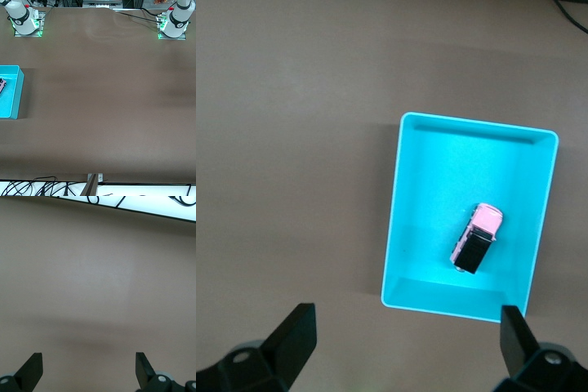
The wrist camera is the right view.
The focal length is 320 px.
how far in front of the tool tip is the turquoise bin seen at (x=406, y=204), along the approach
17.2 inches.

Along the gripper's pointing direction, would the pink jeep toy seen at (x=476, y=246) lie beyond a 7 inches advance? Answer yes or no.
Yes.

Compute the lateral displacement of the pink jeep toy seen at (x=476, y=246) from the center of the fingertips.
Right 3.7 inches.

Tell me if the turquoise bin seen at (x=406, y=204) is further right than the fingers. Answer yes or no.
No.

